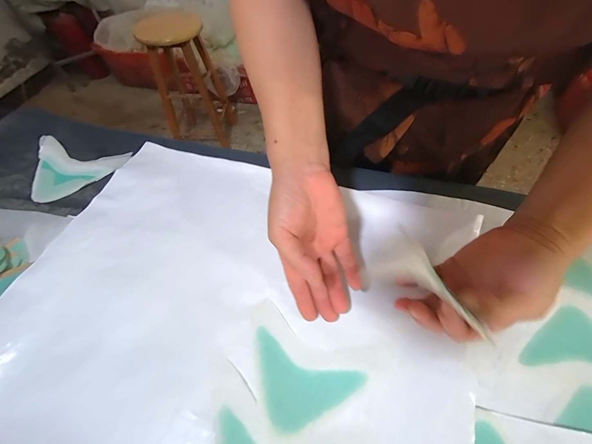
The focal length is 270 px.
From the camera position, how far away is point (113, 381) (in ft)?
0.904

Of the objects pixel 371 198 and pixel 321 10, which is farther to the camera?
pixel 371 198

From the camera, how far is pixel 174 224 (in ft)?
1.252

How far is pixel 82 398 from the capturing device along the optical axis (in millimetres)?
268

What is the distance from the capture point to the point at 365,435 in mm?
251

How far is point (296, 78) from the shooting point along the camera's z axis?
26.7 cm

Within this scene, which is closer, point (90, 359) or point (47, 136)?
point (90, 359)

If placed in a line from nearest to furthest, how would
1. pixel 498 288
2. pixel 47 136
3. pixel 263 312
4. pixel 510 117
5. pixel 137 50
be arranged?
pixel 498 288 → pixel 263 312 → pixel 510 117 → pixel 47 136 → pixel 137 50

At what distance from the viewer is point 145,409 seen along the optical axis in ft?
0.859

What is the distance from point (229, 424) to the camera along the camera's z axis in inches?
9.92

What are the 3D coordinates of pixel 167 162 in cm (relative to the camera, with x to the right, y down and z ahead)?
(-20.4, -9.5, 43.1)

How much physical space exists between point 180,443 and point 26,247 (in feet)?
1.141

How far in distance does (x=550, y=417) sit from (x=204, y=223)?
43.2cm

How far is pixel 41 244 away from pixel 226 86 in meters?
1.487

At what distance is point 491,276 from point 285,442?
24.0cm

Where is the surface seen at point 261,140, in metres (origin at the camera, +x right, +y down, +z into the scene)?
(-0.203, -0.481, 1.617)

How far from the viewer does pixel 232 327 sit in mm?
301

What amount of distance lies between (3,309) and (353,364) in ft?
1.271

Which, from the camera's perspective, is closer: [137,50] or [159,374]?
[159,374]

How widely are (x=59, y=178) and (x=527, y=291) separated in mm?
641

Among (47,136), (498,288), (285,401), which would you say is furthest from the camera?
(47,136)

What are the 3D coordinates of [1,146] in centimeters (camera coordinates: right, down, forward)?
(-53.8, -13.7, 49.8)

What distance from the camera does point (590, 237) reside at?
23.4 cm
